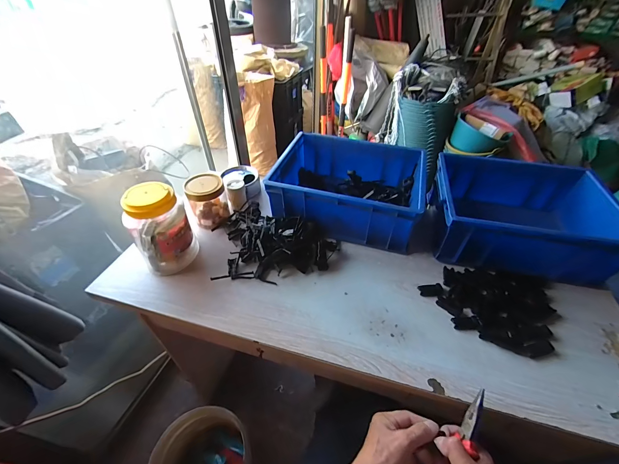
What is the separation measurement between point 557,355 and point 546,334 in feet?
0.115

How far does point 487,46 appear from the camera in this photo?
189.4 cm

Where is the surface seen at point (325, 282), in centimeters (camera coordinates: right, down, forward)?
(3.4, 10.2, 56.9)

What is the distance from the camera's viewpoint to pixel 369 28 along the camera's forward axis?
1.912 metres

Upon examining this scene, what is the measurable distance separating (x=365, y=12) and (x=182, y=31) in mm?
1312

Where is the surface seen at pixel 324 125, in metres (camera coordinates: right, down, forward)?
(0.114, -0.749, 1.997)

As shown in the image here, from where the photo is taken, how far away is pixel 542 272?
0.581 m

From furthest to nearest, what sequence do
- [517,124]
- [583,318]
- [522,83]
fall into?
[522,83] → [517,124] → [583,318]

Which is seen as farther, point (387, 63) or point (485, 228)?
point (387, 63)

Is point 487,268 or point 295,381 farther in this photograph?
point 295,381

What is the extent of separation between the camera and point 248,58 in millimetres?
1955

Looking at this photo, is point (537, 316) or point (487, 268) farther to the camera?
point (487, 268)

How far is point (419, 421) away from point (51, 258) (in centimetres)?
119.2

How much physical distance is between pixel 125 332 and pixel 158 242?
35.35 inches

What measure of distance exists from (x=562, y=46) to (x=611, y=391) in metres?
2.072

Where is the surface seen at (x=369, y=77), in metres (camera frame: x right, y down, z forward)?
(0.353, -0.904, 1.652)

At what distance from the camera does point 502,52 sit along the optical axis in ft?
6.110

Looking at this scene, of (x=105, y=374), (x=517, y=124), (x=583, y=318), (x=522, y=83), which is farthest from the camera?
(x=522, y=83)

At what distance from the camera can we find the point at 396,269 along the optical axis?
0.594 m

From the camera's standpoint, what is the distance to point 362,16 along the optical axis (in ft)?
6.066

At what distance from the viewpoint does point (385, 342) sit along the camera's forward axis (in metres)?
0.481

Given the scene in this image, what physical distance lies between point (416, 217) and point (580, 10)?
1.970 metres

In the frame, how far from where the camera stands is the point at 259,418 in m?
1.071
